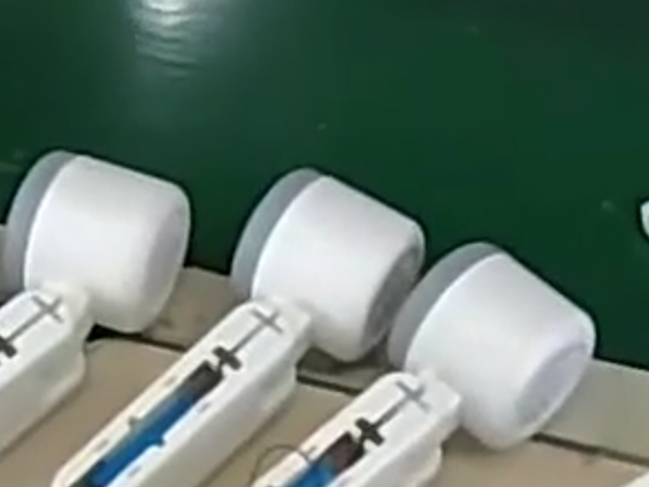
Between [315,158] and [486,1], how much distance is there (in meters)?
0.212

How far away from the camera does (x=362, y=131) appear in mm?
1294

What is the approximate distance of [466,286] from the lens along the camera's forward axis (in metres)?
0.522

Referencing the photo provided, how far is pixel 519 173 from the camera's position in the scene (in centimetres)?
121.9

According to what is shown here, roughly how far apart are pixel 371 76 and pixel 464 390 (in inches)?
31.52

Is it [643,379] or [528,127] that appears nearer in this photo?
[643,379]

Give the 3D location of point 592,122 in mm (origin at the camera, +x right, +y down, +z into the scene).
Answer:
(214, -96, 1169)

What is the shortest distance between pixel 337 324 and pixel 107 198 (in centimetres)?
9.6

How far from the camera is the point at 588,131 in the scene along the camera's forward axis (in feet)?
3.848

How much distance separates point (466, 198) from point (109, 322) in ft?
2.423

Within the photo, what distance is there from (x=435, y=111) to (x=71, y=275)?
0.760 meters

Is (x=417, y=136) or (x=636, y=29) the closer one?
(x=636, y=29)

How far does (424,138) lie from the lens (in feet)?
4.160

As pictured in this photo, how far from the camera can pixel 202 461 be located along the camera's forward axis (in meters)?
0.504

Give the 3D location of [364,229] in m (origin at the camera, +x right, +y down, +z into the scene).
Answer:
(0.015, -0.005, 0.538)

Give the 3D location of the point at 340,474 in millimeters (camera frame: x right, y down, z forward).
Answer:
(5, 76, 487)

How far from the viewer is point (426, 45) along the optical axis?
125.2cm

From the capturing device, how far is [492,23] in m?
1.217

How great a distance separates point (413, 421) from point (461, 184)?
0.770 metres

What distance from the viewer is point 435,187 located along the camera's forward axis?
49.91 inches

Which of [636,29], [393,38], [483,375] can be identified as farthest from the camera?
[393,38]

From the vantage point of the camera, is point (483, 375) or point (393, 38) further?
point (393, 38)

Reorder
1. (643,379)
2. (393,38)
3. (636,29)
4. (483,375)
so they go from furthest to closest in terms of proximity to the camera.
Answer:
1. (393,38)
2. (636,29)
3. (643,379)
4. (483,375)
